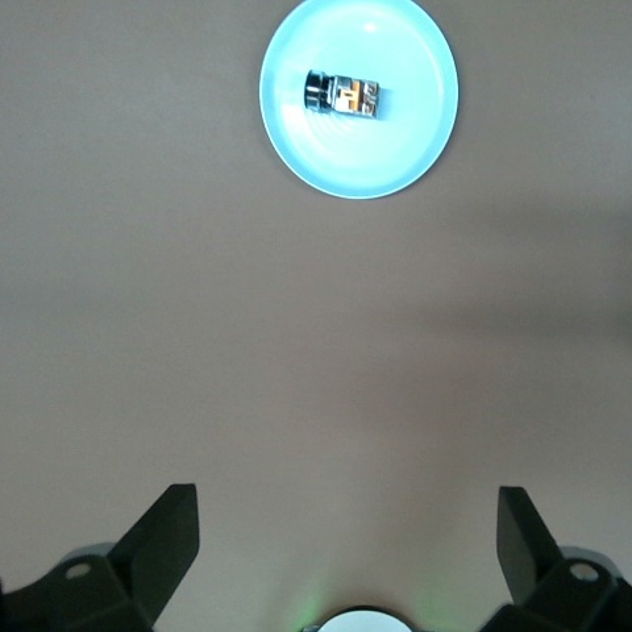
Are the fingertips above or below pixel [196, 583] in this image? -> In the image, the fingertips are above pixel [196, 583].
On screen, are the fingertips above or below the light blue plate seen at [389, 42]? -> In the picture, the fingertips are below the light blue plate seen at [389, 42].
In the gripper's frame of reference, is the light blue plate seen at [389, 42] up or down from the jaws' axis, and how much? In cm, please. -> It's 29.3cm up.
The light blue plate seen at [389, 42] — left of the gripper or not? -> no
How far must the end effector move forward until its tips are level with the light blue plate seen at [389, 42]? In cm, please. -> Estimated 33.4cm.
